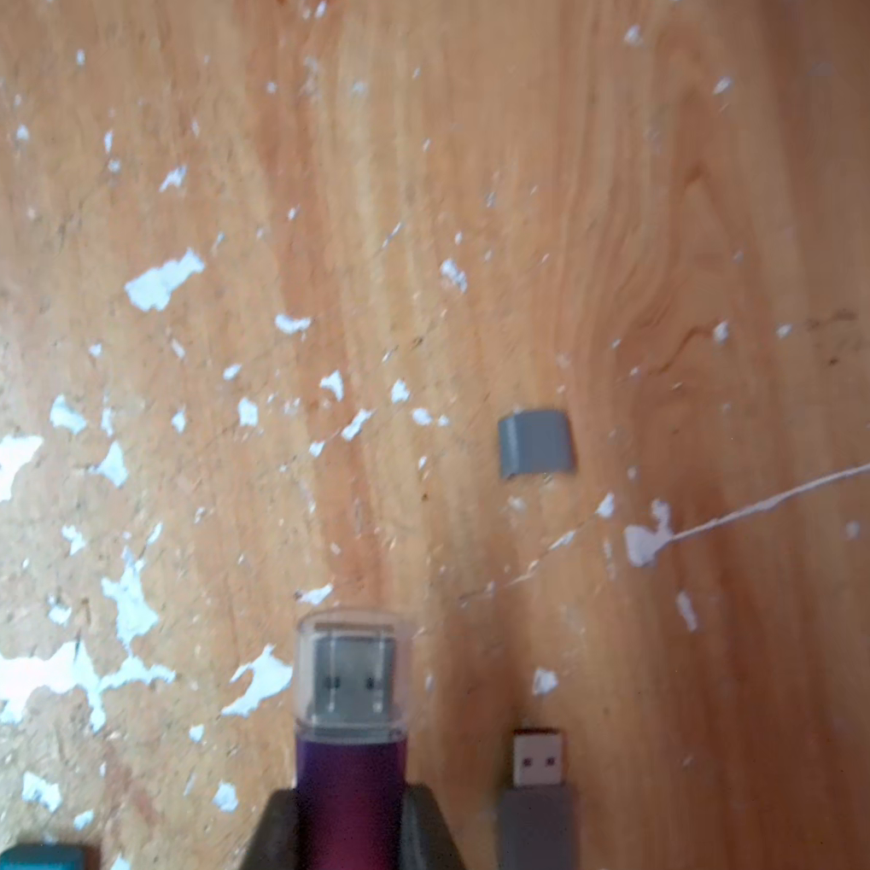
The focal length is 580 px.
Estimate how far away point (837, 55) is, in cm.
16.7
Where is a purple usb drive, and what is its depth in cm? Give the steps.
Position in the image: (342, 781)
Opposite edges: (296, 765), (403, 767)
Span in the image = √((403 - 296)² + (767 - 765)²) = 107 px
True span ≈ 1.7 cm
Distance = focal length · true span / span in the image = 580 · 1.7 / 107 = 9.2 cm
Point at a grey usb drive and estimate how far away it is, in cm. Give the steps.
Position in the image: (535, 807)
Opposite edges: (499, 849), (575, 849)
Span in the image = 575 - 499 = 76 px
True span ≈ 2.0 cm
Distance = focal length · true span / span in the image = 580 · 2.0 / 76 = 15.3 cm
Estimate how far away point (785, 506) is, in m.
0.16
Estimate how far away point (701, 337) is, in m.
0.16
